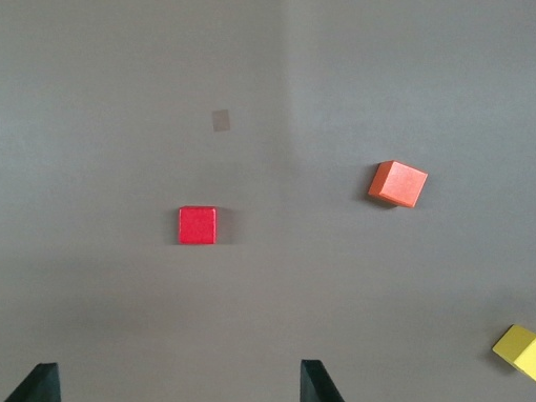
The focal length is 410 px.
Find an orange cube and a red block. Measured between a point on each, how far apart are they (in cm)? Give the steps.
Orange cube: at (397, 184), depth: about 53.4 cm
Red block: at (197, 220), depth: about 55.1 cm
Difference across the image: about 26.9 cm
Depth difference = 55.1 - 53.4 = 1.7 cm
Straight-line distance = sqrt(difference across the image^2 + depth difference^2) = sqrt(26.9^2 + 1.7^2) = 27.0 cm
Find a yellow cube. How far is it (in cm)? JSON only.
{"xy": [518, 346], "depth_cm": 55.4}
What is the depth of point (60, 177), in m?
0.601
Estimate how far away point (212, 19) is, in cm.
57.2
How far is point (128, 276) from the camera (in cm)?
60.7
